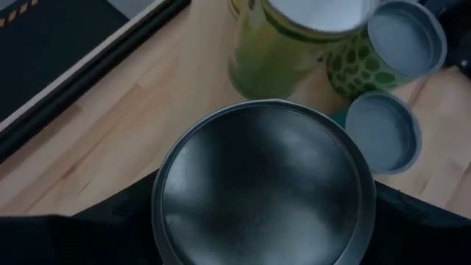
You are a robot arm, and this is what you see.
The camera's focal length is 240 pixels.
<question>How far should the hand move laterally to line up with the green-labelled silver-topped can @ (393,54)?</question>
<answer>0.104 meters right.</answer>
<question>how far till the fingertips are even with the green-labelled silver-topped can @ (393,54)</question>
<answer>0.086 meters.</answer>
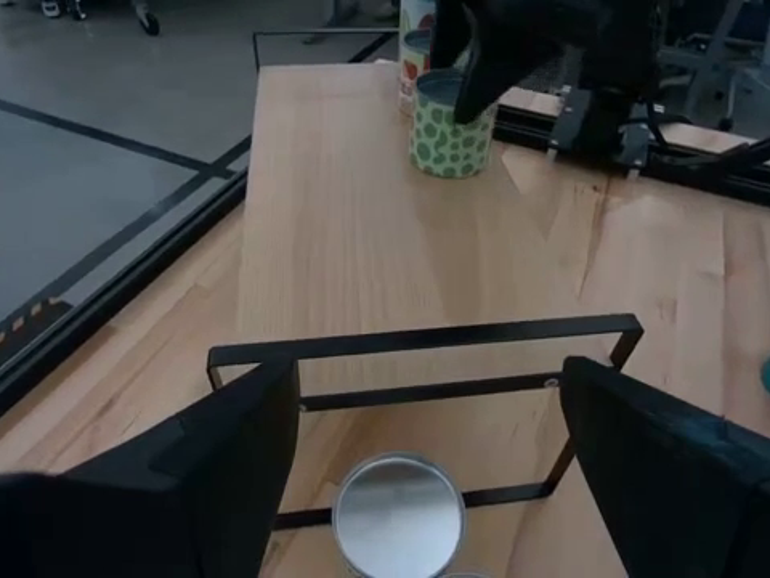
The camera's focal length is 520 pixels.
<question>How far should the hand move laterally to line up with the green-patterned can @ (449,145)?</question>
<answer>0.029 meters right.</answer>
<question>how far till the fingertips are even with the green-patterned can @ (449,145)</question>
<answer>0.299 meters.</answer>
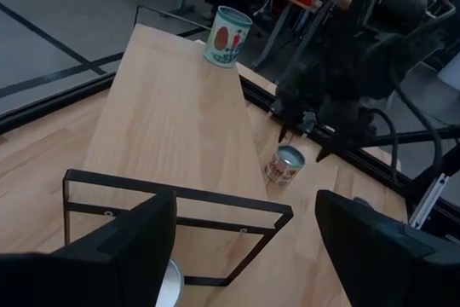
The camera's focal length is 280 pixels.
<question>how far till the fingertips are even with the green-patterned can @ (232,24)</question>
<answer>0.411 meters.</answer>
